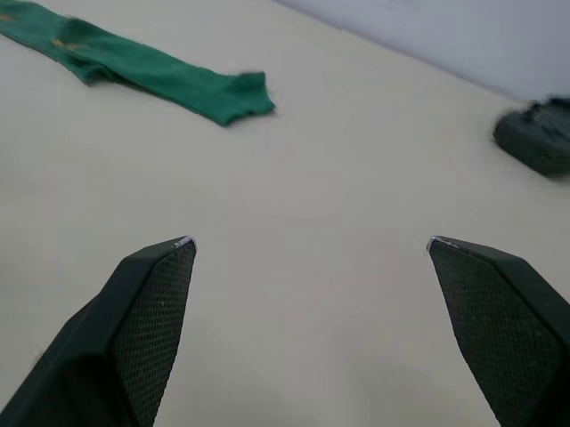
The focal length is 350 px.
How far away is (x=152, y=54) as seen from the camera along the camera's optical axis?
1.356 ft

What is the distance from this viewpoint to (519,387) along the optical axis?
0.065 metres

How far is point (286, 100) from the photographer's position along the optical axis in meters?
0.416

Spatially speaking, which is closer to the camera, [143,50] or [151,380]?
[151,380]

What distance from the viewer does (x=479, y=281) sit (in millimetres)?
78

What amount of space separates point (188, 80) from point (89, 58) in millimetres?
104

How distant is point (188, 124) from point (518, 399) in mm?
331

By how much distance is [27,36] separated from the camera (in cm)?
38.3

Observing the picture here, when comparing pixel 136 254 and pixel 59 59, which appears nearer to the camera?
pixel 136 254

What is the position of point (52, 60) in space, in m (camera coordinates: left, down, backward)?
(0.250, -0.162, -0.368)

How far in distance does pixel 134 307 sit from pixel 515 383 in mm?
74

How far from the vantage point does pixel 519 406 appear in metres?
0.065

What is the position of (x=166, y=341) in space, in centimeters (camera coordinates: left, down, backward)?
(2.7, 2.9, -7.8)

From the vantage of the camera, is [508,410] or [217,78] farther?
[217,78]

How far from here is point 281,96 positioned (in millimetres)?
423

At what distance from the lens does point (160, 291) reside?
7.5 cm

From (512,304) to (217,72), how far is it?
43.1cm

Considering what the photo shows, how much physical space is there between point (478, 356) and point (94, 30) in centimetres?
50.7

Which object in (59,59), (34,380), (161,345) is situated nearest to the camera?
(34,380)

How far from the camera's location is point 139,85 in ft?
1.220

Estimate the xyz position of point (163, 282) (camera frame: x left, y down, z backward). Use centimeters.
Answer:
(2.7, 1.6, -7.7)

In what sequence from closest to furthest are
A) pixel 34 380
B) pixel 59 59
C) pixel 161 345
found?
pixel 34 380
pixel 161 345
pixel 59 59
